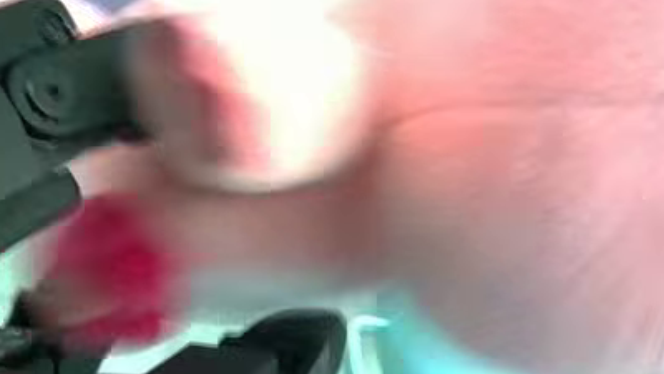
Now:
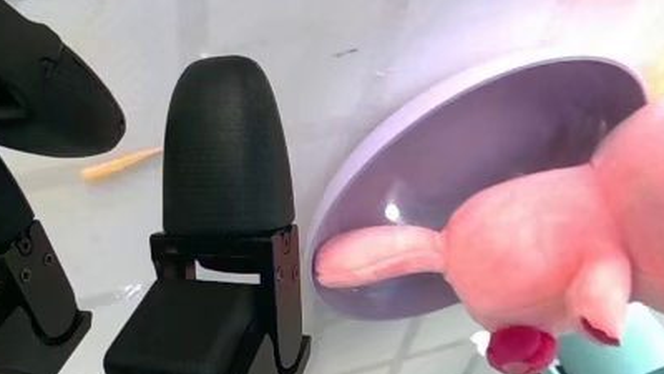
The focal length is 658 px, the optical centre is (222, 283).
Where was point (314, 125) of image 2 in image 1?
out of view
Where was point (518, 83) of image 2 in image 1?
out of view
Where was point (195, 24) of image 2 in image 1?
out of view
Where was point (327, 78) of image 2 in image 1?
out of view
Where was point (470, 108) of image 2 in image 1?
out of view
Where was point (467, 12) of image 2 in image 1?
out of view
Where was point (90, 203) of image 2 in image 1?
out of view
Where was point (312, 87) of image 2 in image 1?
out of view
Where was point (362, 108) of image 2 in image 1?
out of view
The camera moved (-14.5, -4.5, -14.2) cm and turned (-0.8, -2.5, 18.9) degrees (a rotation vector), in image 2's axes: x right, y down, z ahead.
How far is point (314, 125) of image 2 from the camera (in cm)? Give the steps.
In image 1: out of view, so can't triangulate
Depth ~ 30.8 cm
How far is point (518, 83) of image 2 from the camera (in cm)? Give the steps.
In image 1: out of view, so can't triangulate
Depth ~ 30.8 cm
